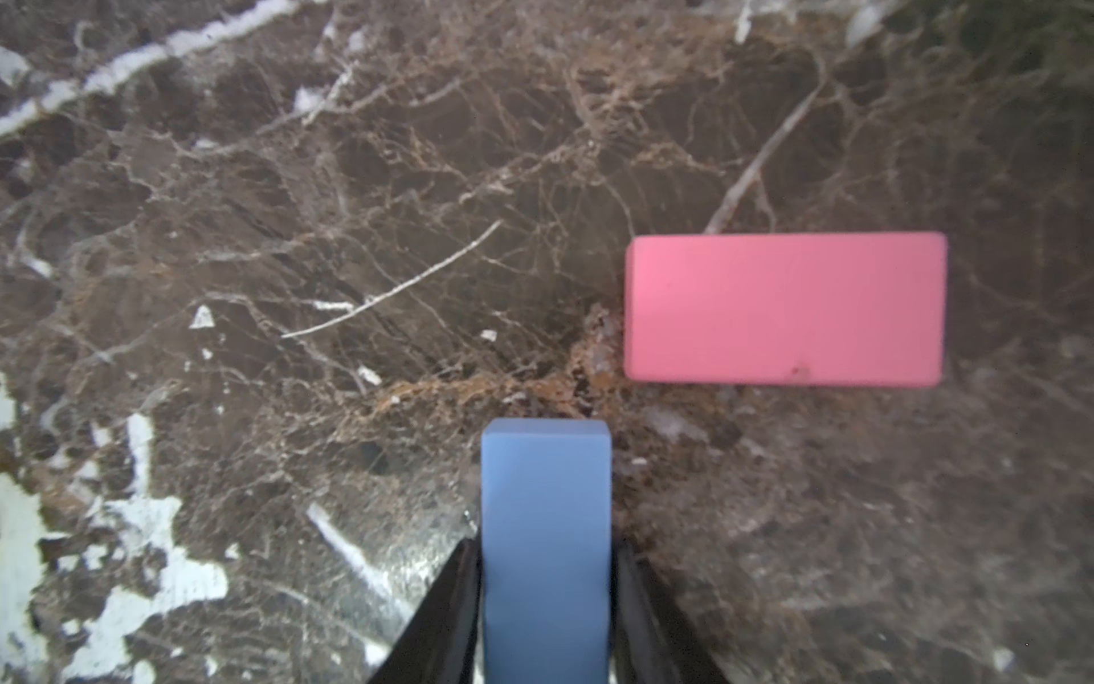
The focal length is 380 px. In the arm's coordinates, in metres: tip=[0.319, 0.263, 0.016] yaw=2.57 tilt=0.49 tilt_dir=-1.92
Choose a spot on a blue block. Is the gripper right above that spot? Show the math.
Blue block: at (545, 459)
Spot straight below the gripper: (545, 561)
Offset right in the picture ≈ 0.002 m
Offset up in the picture ≈ 0.027 m
Picture right, in the arm's axes = (cos(yaw), sin(yaw)) = (cos(2.57), sin(2.57)) = (-0.841, 0.541)
Picture up, in the arm's axes = (-sin(yaw), cos(yaw)) = (-0.541, -0.841)
Move = offset right × picture right + offset up × picture up = 0.002 × (-0.841, 0.541) + 0.027 × (-0.541, -0.841) = (-0.016, -0.022) m
New position = tip + move = (0.319, 0.263) + (-0.016, -0.022) = (0.303, 0.241) m
Distance to move = √((-0.016)² + (-0.022)²) = 0.027 m
Lined up (within 0.02 m)? 0.027 ≥ 0.02, so no
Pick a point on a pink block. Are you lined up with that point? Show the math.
Pink block: at (758, 309)
Spot straight below the gripper: (545, 561)
Offset right in the picture ≈ 0.045 m
Offset up in the picture ≈ 0.058 m
Picture right, in the arm's axes = (cos(yaw), sin(yaw)) = (cos(2.57), sin(2.57)) = (-0.841, 0.541)
Picture up, in the arm's axes = (-sin(yaw), cos(yaw)) = (-0.541, -0.841)
Move = offset right × picture right + offset up × picture up = 0.045 × (-0.841, 0.541) + 0.058 × (-0.541, -0.841) = (-0.069, -0.024) m
New position = tip + move = (0.319, 0.263) + (-0.069, -0.024) = (0.250, 0.239) m
Distance to move = √((-0.069)² + (-0.024)²) = 0.073 m
Lined up (within 0.02 m)? 0.073 ≥ 0.02, so no
